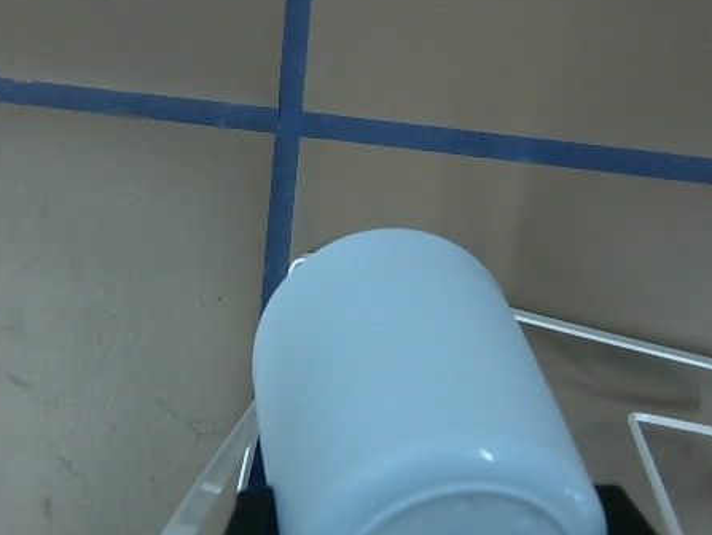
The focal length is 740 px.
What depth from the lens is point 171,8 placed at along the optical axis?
0.29 m

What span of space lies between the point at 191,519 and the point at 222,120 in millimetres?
172

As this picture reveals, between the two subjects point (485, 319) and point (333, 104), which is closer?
point (485, 319)

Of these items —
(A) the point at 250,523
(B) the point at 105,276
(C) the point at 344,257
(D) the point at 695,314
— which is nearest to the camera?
(A) the point at 250,523

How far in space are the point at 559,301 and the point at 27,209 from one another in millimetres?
223

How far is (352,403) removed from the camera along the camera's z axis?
0.13m

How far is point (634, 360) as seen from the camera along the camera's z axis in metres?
0.29

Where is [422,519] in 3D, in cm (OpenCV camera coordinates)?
(1.1, 4.1, 12.0)

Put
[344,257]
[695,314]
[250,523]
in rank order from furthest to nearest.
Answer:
[695,314] → [344,257] → [250,523]

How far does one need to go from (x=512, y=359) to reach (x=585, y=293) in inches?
6.36

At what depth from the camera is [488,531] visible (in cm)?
12.1

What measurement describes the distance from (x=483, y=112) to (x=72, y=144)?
0.17 meters

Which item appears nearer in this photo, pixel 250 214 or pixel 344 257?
pixel 344 257

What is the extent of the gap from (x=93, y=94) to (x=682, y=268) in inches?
9.67

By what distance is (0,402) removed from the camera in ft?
1.08

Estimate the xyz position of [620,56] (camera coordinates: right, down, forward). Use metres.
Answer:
(0.100, -0.080, 0.278)

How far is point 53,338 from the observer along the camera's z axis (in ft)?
1.06

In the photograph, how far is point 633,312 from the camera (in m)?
0.29

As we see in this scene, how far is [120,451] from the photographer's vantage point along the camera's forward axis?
12.87 inches

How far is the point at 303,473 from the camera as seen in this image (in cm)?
13.1

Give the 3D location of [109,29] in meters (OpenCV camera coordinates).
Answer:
(-0.099, -0.096, 0.298)

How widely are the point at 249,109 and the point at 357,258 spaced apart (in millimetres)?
150
